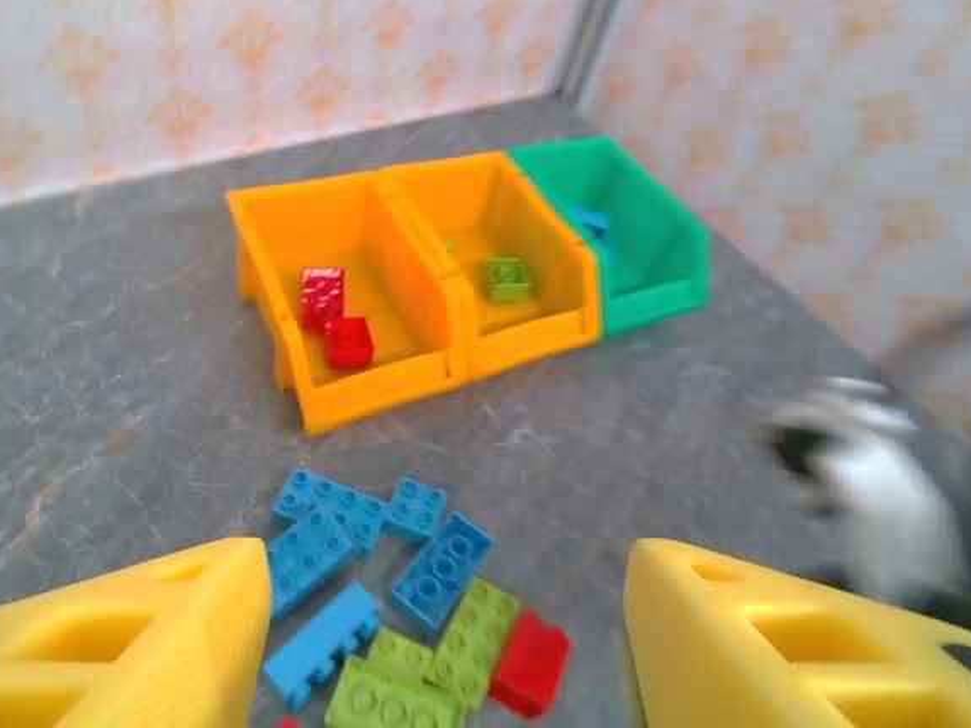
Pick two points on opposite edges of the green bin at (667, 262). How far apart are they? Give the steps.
True size ≈ 18.4 cm
Edges: (580, 139), (673, 315)
Apparent size = √((673 − 580)² + (315 − 139)²) = 199 px
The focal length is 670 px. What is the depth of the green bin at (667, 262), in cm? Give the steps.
Distance = focal length × true size / apparent size = 670 × 18.4 / 199 = 61.9 cm
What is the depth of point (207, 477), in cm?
41.7
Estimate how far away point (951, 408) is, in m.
0.61
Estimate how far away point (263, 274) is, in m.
0.43
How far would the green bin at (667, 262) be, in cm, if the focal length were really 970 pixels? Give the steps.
Distance = focal length × true size / apparent size = 970 × 18.4 / 199 = 89.7 cm
